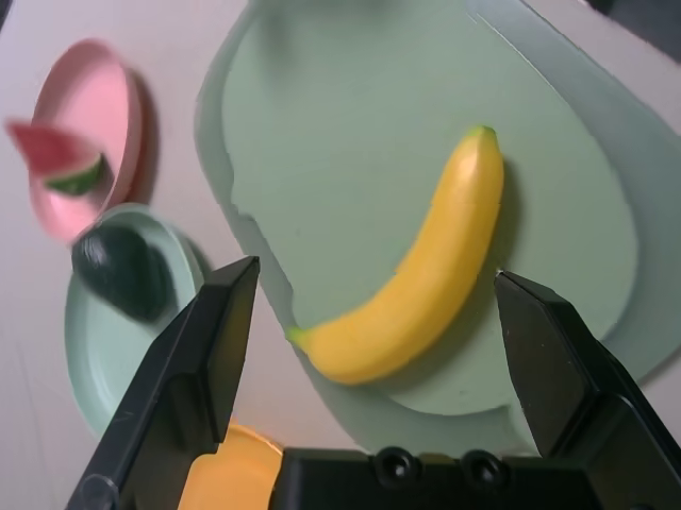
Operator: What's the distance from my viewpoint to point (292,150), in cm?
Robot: 27.1
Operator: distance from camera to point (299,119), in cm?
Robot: 26.9
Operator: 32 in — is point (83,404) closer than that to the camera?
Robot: Yes
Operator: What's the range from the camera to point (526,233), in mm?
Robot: 180
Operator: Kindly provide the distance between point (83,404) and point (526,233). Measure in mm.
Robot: 364
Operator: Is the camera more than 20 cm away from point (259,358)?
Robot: Yes
